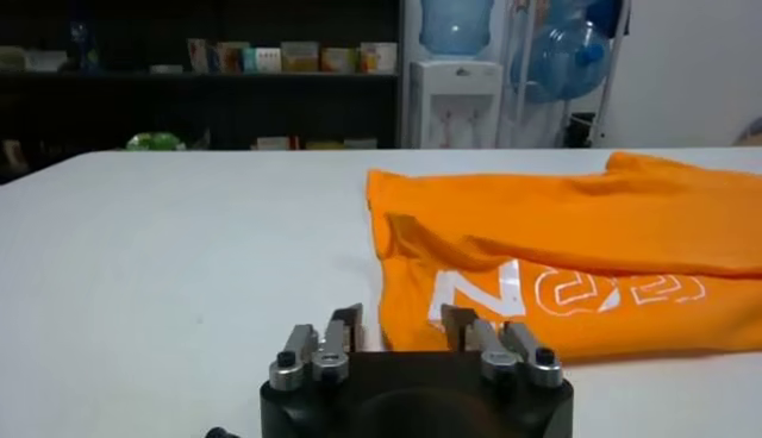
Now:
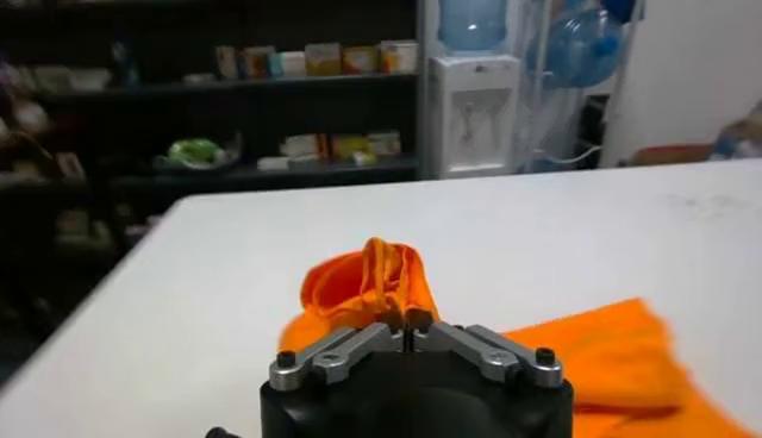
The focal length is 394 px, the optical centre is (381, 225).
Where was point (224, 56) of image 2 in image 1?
[195, 49]
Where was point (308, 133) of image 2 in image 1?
[282, 136]
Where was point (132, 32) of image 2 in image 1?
[98, 17]
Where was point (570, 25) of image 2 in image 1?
[554, 34]
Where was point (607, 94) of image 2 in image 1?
[592, 113]
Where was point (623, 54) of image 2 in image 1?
[608, 67]
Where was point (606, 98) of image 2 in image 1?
[592, 116]
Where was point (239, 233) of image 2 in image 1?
[137, 185]
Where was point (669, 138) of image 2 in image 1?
hidden
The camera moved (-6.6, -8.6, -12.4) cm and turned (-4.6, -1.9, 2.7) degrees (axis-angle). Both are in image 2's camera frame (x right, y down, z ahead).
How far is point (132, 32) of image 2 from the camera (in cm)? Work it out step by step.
In image 1: (98, 17)
Lens distortion: small
With the camera's turn undone = (98, 17) rotated by (4.6, 1.9, -2.7) degrees = (95, -6)
Parallax in y = -6 − 32 = -38 px
Pixels from centre = -6 − 225 = -231 px
Depth = (focal length × move down − pixels from centre × move ahead) / parallax = (394 × (-8.6) − (-231) × (-12.4)) / (-38) = (-3388.4 − 2864.4) / (-38) = -6252.8 / (-38) = 164.5 cm
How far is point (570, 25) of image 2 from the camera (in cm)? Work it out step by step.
In image 1: (554, 34)
Lens distortion: small
With the camera's turn undone = (554, 34) rotated by (4.6, 1.9, -2.7) degrees = (568, -19)
Parallax in y = -19 − 25 = -44 px
Pixels from centre = -19 − 225 = -244 px
Depth = (focal length × move down − pixels from centre × move ahead) / parallax = (394 × (-8.6) − (-244) × (-12.4)) / (-44) = (-3388.4 − 3025.6) / (-44) = -6414 / (-44) = 145.8 cm
